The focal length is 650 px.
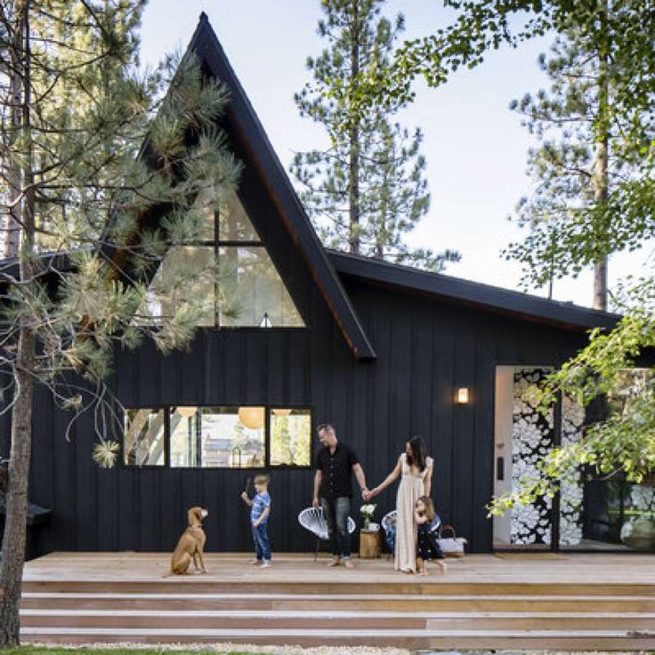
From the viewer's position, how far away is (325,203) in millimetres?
15328

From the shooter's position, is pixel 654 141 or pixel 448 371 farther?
pixel 448 371

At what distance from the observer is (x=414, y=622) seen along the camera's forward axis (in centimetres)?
538

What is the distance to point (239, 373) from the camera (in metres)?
7.35

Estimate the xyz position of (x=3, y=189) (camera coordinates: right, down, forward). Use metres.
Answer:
(-2.41, -1.03, 4.83)

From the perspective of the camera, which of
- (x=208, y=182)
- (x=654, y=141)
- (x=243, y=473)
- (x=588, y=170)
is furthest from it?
(x=588, y=170)

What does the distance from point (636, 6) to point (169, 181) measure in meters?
3.04

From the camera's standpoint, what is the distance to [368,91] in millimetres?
3713

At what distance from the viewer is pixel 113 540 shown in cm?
729

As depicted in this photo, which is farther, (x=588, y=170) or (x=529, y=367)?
(x=588, y=170)

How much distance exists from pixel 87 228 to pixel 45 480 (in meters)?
4.10

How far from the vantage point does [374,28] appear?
13992 millimetres

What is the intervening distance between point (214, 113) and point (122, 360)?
3476 millimetres

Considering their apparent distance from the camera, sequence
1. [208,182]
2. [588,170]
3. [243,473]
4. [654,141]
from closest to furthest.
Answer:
1. [654,141]
2. [208,182]
3. [243,473]
4. [588,170]

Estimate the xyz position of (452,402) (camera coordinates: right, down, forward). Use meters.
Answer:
(1.41, 0.85, 7.33)

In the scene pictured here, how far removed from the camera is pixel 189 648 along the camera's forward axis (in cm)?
501

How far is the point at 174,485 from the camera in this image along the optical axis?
7.32 m

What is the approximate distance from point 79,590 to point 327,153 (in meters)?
11.4

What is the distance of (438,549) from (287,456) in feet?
6.60

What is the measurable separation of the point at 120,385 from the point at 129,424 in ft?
1.47

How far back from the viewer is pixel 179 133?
4.48m

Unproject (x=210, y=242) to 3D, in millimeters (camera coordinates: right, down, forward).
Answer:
(-1296, -942, 7207)

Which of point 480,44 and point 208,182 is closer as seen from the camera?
point 480,44
